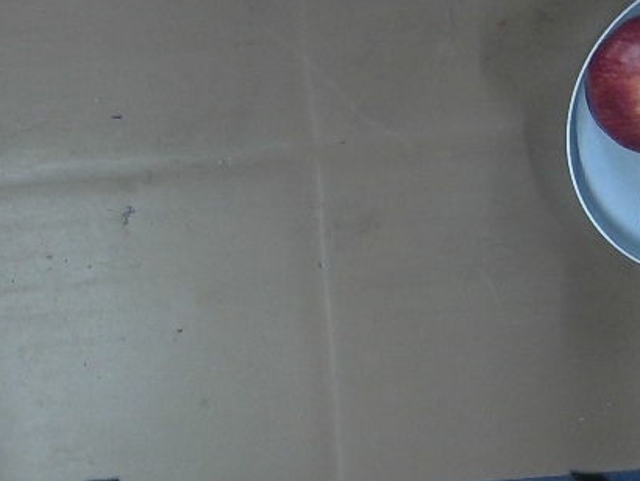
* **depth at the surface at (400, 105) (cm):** 44.7
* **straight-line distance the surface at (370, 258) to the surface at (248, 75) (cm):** 13.7
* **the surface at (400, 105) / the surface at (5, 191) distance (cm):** 25.1
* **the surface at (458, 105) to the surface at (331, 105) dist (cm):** 7.7
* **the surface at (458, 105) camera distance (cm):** 44.9
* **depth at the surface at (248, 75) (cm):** 43.9
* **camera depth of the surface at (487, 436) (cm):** 49.0
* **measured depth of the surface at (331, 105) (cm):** 44.5
